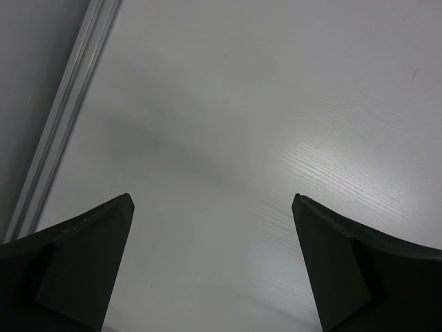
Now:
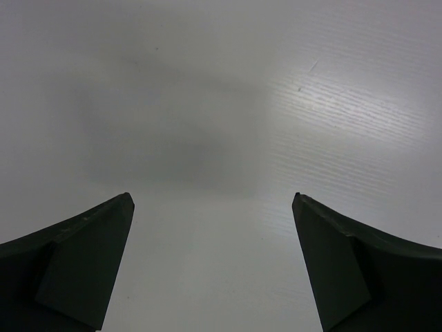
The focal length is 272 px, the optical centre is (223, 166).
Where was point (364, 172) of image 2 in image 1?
[356, 213]
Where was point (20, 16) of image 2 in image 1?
[142, 62]
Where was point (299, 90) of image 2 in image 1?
[319, 146]
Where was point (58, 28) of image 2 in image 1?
[164, 74]
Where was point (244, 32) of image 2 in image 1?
[288, 102]
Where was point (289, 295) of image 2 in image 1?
[285, 306]
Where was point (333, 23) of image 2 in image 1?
[348, 107]
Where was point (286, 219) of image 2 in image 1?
[294, 240]
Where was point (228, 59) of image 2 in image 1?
[274, 116]
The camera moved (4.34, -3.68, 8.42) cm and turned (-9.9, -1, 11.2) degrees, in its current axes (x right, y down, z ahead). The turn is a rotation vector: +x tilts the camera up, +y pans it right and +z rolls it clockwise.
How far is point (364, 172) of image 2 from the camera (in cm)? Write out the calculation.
Match in image 1: (356, 213)
Lens distortion: small
With the camera's turn undone = (356, 213) rotated by (9.9, 1, -11.2) degrees = (363, 139)
Disparity in y = 139 - 172 = -33 px
Pixels from centre = 139 - 166 = -27 px
Depth = (focal length × move down - pixels from centre × move ahead) / disparity = (272 × (-3.68) - (-27) × 8.42) / (-33) = (-1000.96 - (-227.34)) / (-33) = -773.62 / (-33) = 23.4 cm
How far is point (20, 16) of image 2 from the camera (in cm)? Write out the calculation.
Match in image 1: (142, 62)
Lens distortion: small
With the camera's turn undone = (142, 62) rotated by (9.9, 1, -11.2) degrees = (116, 24)
Disparity in x = 116 - 20 = 96 px
Pixels from centre = 116 - 223 = -107 px
Depth = (focal length × move right - pixels from centre × move ahead) / disparity = (272 × 4.34 - (-107) × 8.42) / 96 = (1180.48 - (-900.94)) / 96 = 2081.42 / 96 = 21.7 cm
